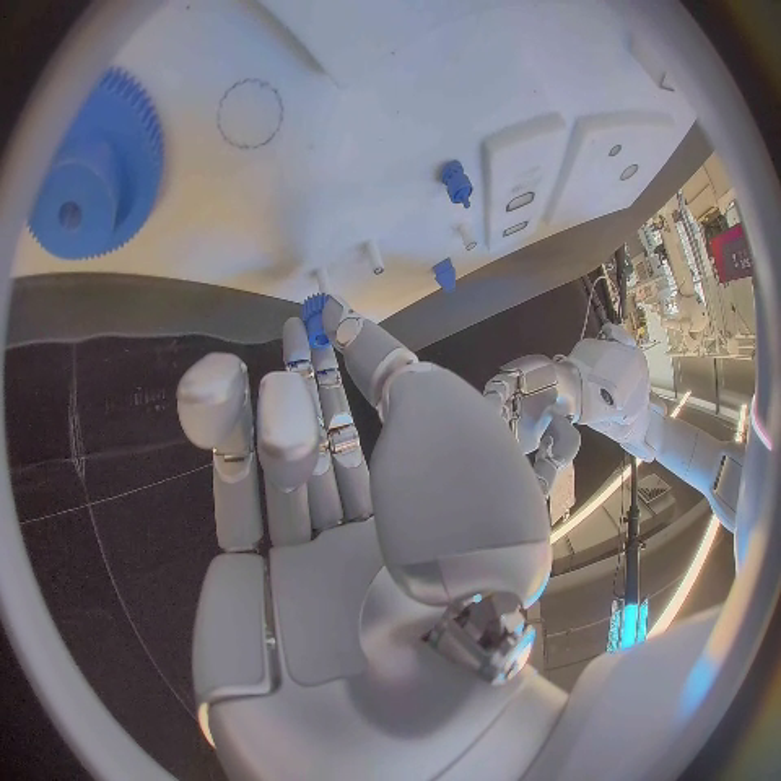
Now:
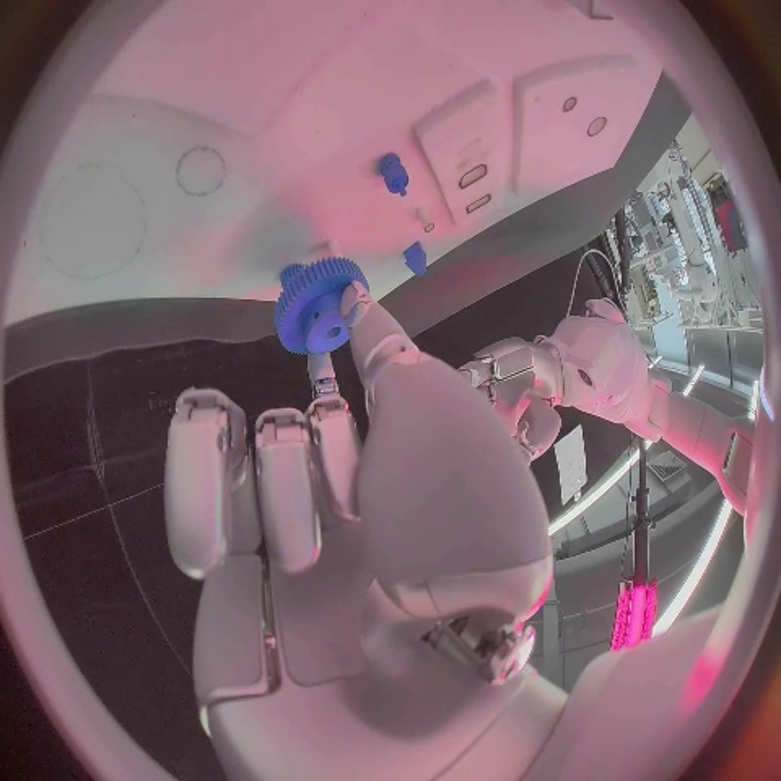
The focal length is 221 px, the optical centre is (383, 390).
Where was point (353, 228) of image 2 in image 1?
[397, 233]
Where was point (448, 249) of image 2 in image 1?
[472, 269]
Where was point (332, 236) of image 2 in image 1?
[373, 239]
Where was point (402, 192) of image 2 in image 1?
[465, 203]
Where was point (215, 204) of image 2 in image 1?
[259, 166]
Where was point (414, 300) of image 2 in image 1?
[426, 315]
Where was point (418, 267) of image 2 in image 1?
[447, 282]
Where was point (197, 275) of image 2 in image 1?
[215, 256]
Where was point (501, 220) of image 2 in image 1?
[526, 246]
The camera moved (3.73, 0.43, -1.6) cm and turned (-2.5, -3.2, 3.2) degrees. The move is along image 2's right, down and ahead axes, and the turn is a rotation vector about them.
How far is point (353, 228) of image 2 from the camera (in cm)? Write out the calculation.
Match in image 1: (397, 233)
Lens distortion: too large to triangulate
Depth ≈ 16.0 cm
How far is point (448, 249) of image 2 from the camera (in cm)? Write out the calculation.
Match in image 1: (472, 269)
Lens distortion: too large to triangulate
Depth ≈ 25.7 cm
